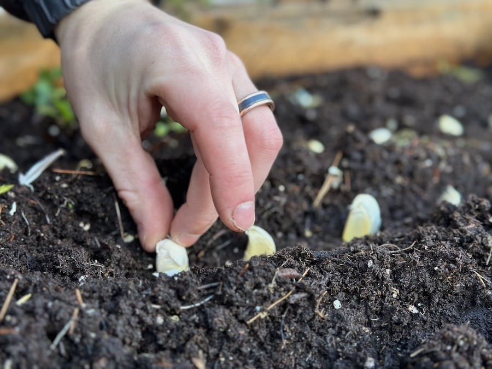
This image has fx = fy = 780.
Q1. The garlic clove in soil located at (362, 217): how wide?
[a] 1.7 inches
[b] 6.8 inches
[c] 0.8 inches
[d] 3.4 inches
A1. [c]

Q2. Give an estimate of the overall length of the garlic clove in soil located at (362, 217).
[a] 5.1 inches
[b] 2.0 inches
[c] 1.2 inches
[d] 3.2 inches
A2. [c]

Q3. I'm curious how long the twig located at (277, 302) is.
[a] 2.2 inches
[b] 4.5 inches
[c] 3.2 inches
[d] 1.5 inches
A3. [d]

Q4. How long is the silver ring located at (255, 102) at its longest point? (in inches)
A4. 0.7 inches

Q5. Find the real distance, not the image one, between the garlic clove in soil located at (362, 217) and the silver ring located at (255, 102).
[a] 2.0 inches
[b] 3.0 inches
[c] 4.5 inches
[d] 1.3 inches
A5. [c]

